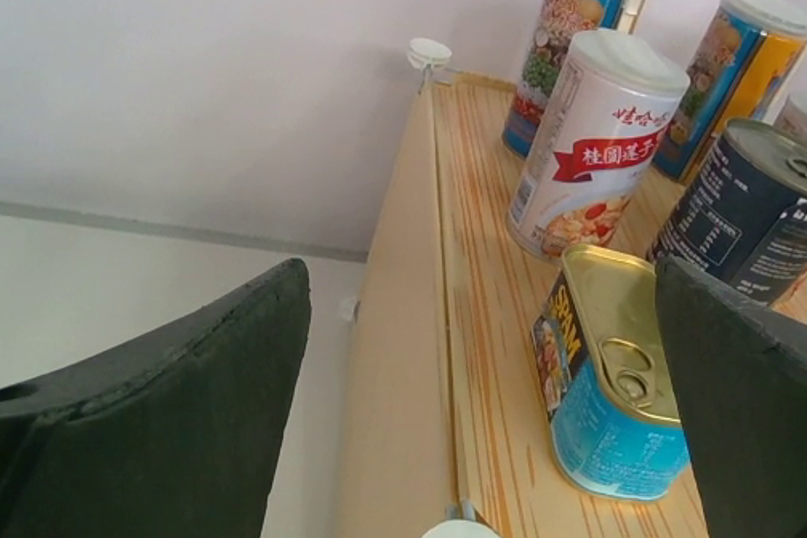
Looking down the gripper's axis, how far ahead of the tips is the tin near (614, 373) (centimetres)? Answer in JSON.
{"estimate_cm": 1.3}
